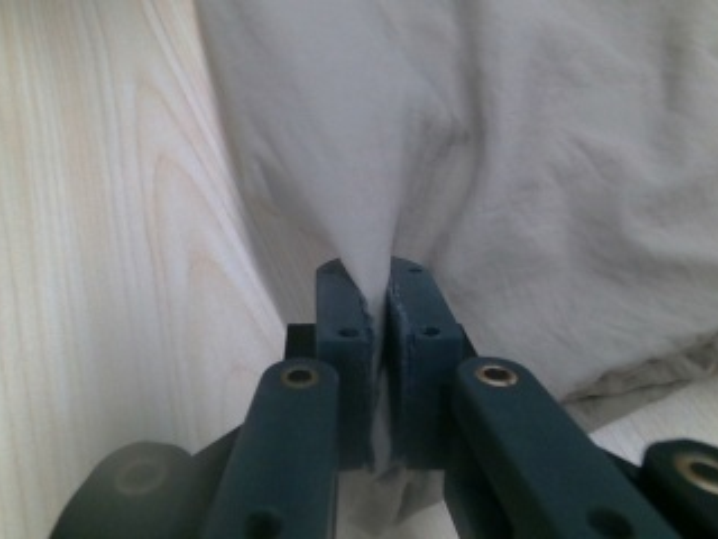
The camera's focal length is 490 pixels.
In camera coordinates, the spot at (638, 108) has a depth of 16.3 cm.
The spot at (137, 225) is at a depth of 15.2 cm.
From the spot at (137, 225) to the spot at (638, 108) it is 16.5 cm.
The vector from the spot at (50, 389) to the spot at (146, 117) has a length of 9.9 cm.
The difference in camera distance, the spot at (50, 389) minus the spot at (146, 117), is -4.3 cm.
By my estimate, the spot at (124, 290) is 14.2 cm from the camera.
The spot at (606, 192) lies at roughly 13.8 cm from the camera.
